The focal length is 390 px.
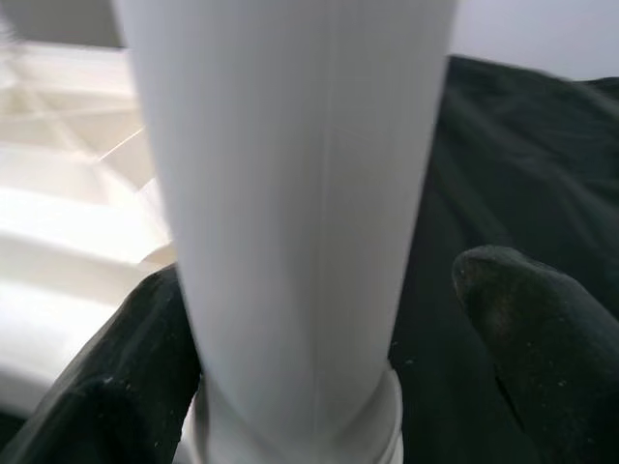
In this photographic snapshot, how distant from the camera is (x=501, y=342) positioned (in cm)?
7.7

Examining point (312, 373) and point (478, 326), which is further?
point (478, 326)

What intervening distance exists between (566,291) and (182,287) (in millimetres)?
69

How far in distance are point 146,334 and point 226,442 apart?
2.8 centimetres

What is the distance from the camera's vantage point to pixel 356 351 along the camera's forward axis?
0.066m

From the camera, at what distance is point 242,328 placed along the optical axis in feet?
0.199

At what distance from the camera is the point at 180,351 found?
6.5 centimetres

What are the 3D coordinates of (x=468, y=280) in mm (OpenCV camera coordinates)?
(38, 13, 92)

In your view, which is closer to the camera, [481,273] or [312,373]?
[312,373]

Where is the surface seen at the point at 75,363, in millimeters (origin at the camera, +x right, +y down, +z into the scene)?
(-37, 21, 60)

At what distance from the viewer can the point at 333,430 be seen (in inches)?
2.78

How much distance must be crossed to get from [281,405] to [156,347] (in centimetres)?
2.3

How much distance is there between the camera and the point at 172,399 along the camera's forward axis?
0.205ft

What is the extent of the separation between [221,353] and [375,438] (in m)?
0.041

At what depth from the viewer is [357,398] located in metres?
0.072

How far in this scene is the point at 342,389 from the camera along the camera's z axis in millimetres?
67

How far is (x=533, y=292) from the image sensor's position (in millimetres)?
72

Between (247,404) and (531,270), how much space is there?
5.9 cm

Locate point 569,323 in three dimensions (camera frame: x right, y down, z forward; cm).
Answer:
(4.3, 1.6, 6.4)

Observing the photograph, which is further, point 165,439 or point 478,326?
point 478,326

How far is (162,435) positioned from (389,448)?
0.173 feet
